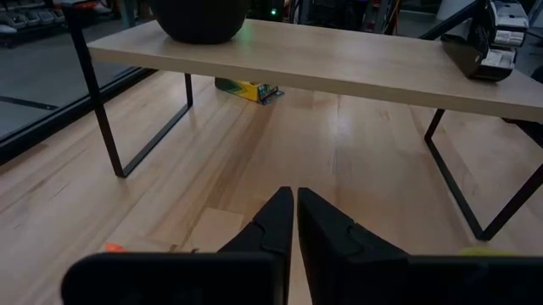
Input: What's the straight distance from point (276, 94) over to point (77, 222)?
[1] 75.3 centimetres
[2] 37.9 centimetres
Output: 2
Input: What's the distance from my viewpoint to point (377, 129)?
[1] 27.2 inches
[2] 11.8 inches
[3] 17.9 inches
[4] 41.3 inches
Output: 3
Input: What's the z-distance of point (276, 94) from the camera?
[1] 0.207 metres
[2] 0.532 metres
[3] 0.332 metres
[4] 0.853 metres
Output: 2
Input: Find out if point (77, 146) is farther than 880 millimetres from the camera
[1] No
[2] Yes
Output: 1
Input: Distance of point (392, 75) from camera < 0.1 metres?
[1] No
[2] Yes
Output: 1
